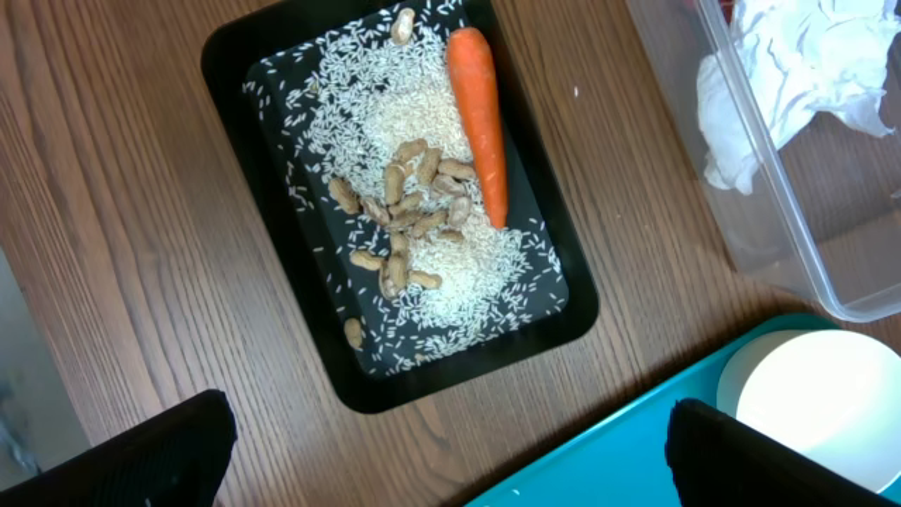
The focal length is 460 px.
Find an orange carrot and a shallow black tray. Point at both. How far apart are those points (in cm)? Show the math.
Orange carrot: at (470, 62), depth ~ 29.4 cm
Shallow black tray: at (292, 21), depth ~ 30.4 cm
Offset in the image plane ~ 12.3 cm
Depth offset = 30.4 - 29.4 = 1.0 cm
Straight-line distance = sqrt(offset in the image plane**2 + depth offset**2) = sqrt(12.3**2 + 1.0**2) = 12.3 cm
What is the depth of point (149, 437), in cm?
7.1
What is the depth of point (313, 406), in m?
0.346
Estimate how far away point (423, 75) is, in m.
0.321
